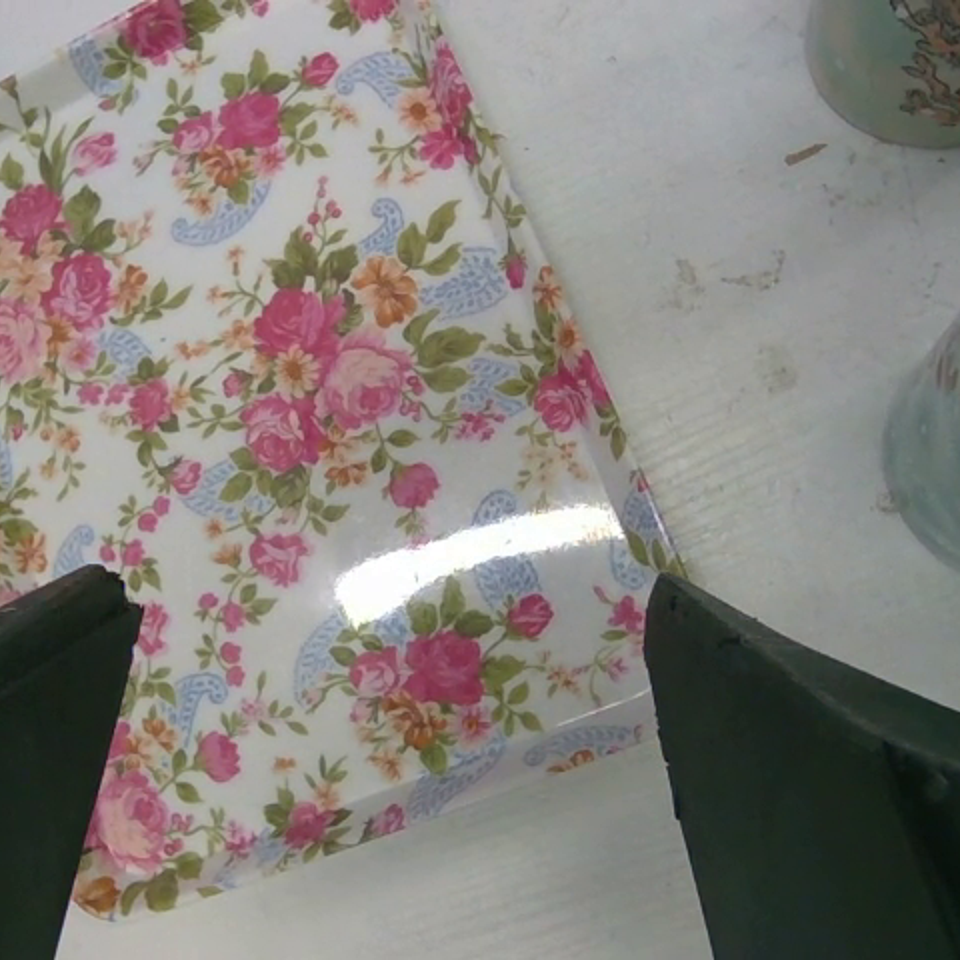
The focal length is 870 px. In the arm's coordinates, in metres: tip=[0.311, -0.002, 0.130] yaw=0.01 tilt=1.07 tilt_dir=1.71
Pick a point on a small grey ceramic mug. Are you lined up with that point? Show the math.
Small grey ceramic mug: at (935, 71)
Going straight down, the gripper lands at: (485, 612)
Gap right in the picture ≈ 0.123 m
Gap up in the picture ≈ 0.134 m
Picture right, in the arm's axes = (cos(yaw), sin(yaw)) = (cos(0.01), sin(0.01)) = (1.000, 0.010)
Picture up, in the arm's axes = (-sin(yaw), cos(yaw)) = (-0.010, 1.000)
Move = gap right × picture right + gap up × picture up = 0.123 × (1.000, 0.010) + 0.134 × (-0.010, 1.000) = (0.122, 0.135) m
Goal = tip + move = (0.311, -0.002) + (0.122, 0.135) = (0.433, 0.133) m
Distance to move = √(0.122² + 0.135²) = 0.182 m
Lined up (within 0.02 m)? 0.182 ≥ 0.02, so no
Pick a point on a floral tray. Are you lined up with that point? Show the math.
Floral tray: at (281, 419)
Going straight down, the gripper lands at: (485, 612)
Gap right in the picture ≈ -0.067 m
Gap up in the picture ≈ 0.064 m
Picture right, in the arm's axes = (cos(yaw), sin(yaw)) = (cos(0.01), sin(0.01)) = (1.000, 0.010)
Picture up, in the arm's axes = (-sin(yaw), cos(yaw)) = (-0.010, 1.000)
Move = gap right × picture right + gap up × picture up = -0.067 × (1.000, 0.010) + 0.064 × (-0.010, 1.000) = (-0.068, 0.063) m
Goal = tip + move = (0.311, -0.002) + (-0.068, 0.063) = (0.243, 0.061) m
Distance to move = √((-0.068)² + 0.063²) = 0.093 m
Lined up (within 0.02 m)? 0.093 ≥ 0.02, so no
